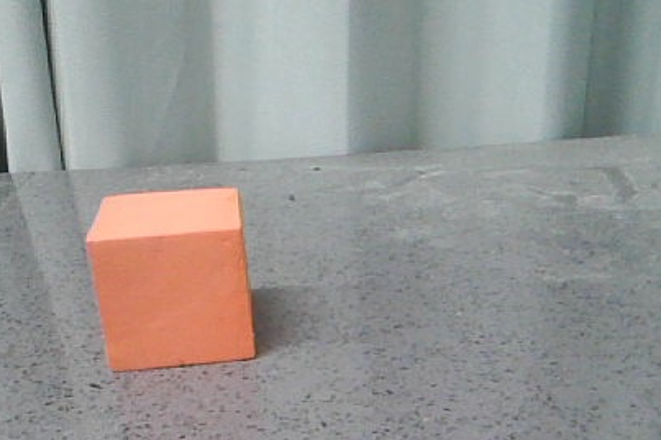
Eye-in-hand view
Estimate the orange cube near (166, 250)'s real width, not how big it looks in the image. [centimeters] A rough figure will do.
Around 6 cm, I'd say.
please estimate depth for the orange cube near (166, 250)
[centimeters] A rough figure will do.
It's about 32 cm away.
